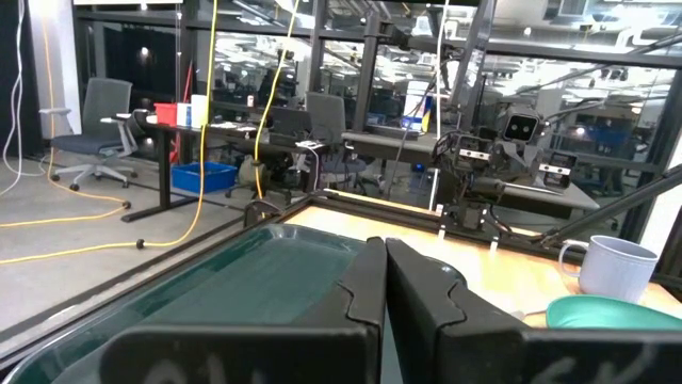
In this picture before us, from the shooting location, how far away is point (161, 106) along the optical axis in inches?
92.44

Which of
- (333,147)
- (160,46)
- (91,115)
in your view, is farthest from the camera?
(160,46)

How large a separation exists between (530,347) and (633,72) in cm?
426.2

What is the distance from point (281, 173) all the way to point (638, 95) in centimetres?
351.3

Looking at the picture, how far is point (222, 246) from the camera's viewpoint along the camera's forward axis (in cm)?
51.8

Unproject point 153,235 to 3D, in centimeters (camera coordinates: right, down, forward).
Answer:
(-137.2, 28.7, 247.3)

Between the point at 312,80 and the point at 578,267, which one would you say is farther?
the point at 312,80

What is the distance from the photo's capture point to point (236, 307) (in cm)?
41.0

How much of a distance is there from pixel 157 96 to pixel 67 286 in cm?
289.0

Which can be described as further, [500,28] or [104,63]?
[104,63]

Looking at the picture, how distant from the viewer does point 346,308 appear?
0.063 m

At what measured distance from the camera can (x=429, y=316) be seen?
2.46 inches

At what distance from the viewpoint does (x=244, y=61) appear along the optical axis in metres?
3.837

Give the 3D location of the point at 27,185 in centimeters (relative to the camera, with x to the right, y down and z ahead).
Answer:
(-288.2, -9.4, 310.1)

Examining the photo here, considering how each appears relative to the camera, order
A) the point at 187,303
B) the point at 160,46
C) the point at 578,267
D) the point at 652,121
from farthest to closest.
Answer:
the point at 160,46, the point at 652,121, the point at 578,267, the point at 187,303

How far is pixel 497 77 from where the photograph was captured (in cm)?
348.1

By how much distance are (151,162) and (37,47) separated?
1636mm

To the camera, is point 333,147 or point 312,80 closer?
point 333,147

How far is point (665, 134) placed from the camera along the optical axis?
305.4cm

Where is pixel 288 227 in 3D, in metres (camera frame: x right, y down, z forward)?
(-0.101, 0.059, 0.628)

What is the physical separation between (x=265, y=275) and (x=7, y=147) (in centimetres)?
454.6

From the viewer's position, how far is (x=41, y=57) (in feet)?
12.129

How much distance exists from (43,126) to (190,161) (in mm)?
1767
